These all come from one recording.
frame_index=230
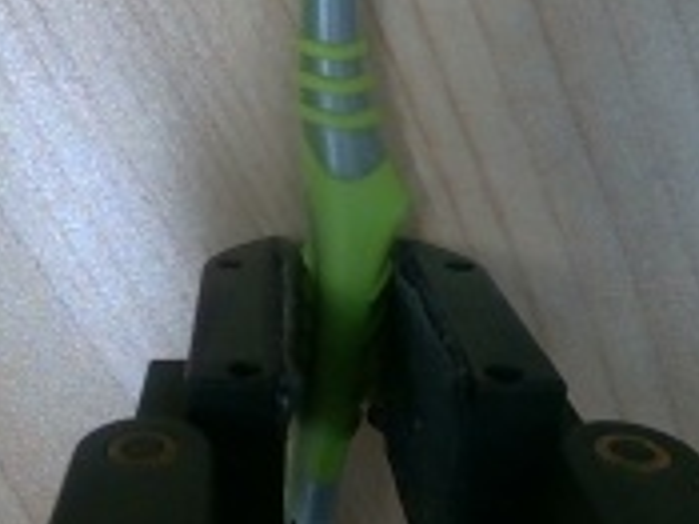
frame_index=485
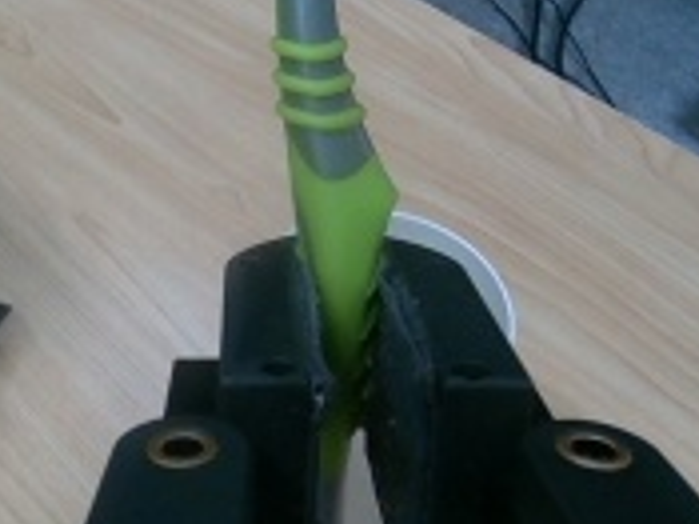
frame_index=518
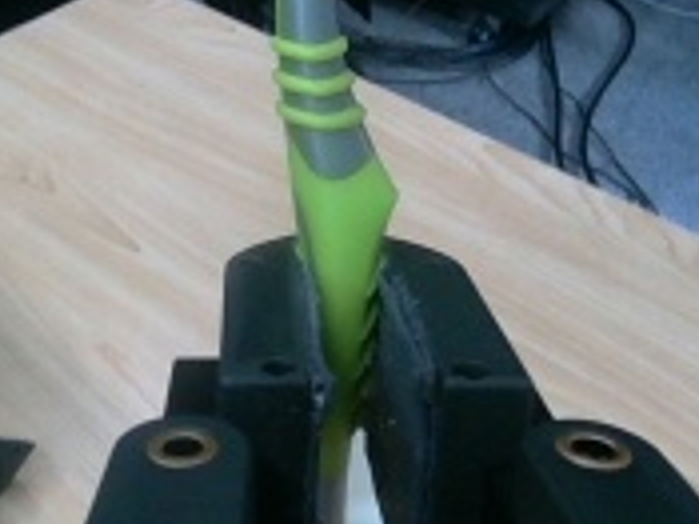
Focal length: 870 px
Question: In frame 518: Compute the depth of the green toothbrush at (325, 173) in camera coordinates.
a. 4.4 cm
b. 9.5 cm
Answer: b

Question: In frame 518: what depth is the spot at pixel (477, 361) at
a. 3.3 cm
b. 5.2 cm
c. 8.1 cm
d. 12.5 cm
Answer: c

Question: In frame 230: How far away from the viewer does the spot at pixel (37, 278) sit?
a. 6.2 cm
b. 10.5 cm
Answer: b

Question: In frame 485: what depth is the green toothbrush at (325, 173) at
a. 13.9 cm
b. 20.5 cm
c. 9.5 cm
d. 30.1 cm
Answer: c

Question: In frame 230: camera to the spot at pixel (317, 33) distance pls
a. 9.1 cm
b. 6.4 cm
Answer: a

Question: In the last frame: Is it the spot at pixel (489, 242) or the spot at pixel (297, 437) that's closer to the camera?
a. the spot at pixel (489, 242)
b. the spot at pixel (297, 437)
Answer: b

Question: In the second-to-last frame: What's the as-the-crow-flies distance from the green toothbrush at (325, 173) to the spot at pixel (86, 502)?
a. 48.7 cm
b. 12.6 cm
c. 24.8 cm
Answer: c

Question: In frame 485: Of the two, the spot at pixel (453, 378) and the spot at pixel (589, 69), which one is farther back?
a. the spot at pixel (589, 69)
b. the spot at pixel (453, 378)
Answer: a

